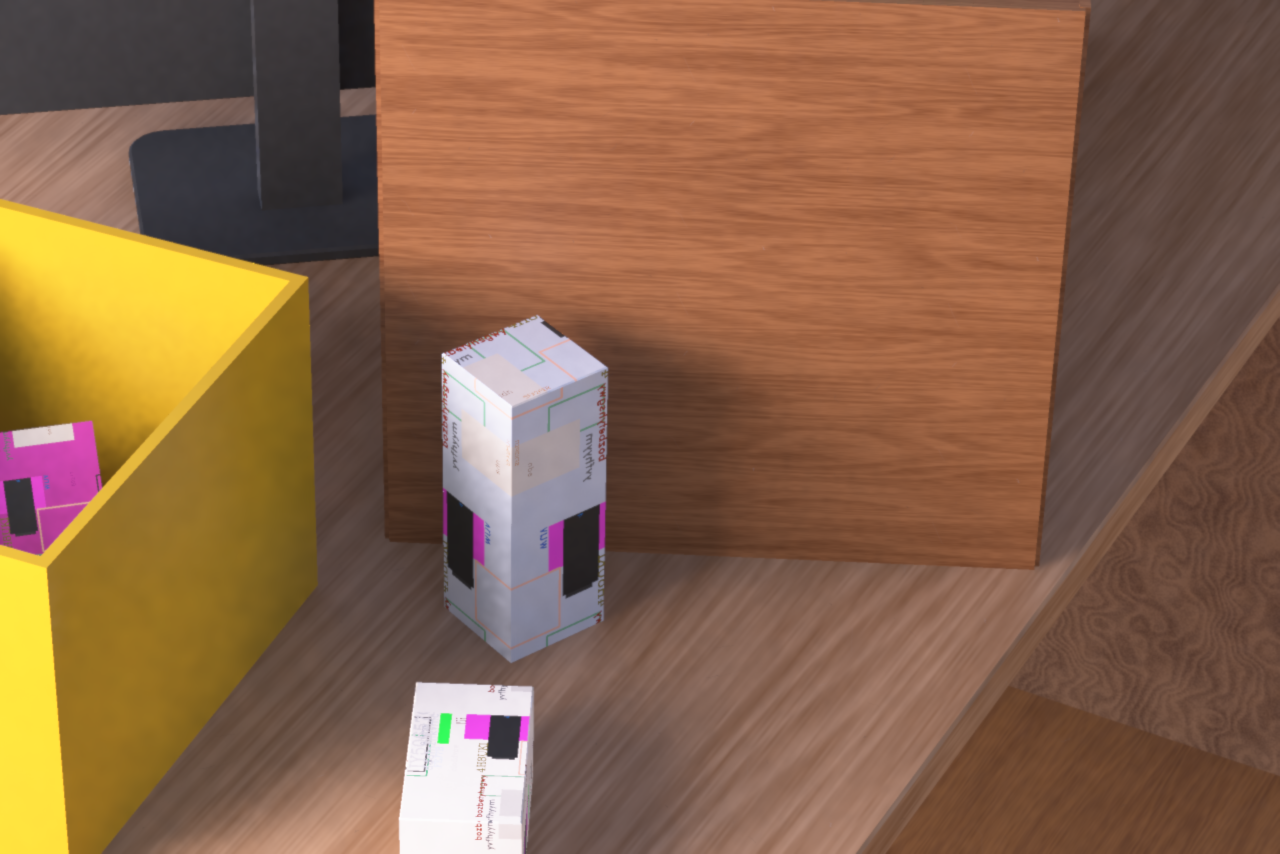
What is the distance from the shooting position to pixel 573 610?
8.116ft

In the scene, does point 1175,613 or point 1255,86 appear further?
point 1175,613

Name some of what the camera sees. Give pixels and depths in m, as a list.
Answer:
- box (524, 486): 2.394 m

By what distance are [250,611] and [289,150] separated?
1.584 ft

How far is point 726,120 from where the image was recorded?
2.374 meters

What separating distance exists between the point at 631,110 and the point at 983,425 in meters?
0.296

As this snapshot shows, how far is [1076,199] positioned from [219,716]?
0.788 m

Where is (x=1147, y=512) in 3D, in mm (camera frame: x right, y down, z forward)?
(418, 70, 3470)

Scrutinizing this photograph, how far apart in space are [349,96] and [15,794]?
846 millimetres

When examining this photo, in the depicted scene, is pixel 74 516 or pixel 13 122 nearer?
pixel 74 516

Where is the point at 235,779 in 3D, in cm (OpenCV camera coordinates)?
(-22.8, 19.8, 237.2)

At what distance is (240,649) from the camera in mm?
2432

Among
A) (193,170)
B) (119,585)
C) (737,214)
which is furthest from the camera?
(193,170)

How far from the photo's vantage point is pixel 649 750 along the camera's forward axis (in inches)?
94.47

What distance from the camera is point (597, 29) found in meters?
2.344

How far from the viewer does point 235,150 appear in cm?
290.3

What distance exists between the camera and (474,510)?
2.432 metres

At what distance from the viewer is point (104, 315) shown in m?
2.460
